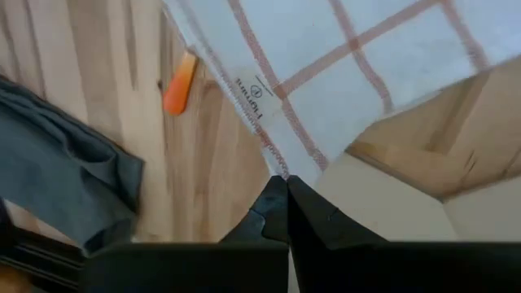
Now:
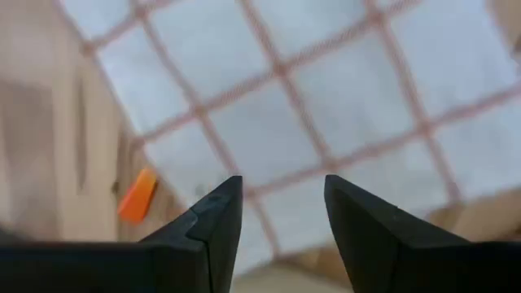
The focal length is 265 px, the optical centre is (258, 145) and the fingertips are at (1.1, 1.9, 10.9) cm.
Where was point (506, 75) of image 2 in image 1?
out of view
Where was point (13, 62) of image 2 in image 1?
out of view
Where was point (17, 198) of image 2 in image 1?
[88, 99]
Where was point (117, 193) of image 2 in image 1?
[161, 88]
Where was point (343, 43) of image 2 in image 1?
out of view
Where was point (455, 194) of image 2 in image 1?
[480, 62]
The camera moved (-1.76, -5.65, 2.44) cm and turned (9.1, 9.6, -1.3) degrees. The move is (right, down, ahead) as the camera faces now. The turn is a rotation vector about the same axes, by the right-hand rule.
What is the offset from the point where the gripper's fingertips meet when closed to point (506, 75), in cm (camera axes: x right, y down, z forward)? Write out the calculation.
In image 1: out of view, so can't triangulate
Estimated depth ≈ 15.7 cm
Right of the camera ≈ 14.9 cm
Down from the camera ≈ -4.2 cm
Offset = (right, down, depth) − fingertips = (14.9, -4.2, 15.7) − (1.1, 1.9, 10.9) = (13.8, -6.1, 4.8) cm
If I closed now, would that point be between the fingertips? no
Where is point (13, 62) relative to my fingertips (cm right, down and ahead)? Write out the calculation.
In image 1: out of view, so can't triangulate
Estimated depth ≈ 19.2 cm
Right of the camera ≈ -18.0 cm
Down from the camera ≈ -6.1 cm
Offset = (right, down, depth) − fingertips = (-18.0, -6.1, 19.2) − (1.1, 1.9, 10.9) = (-19.1, -8.0, 8.3) cm
If I closed now, would that point be between the fingertips? no
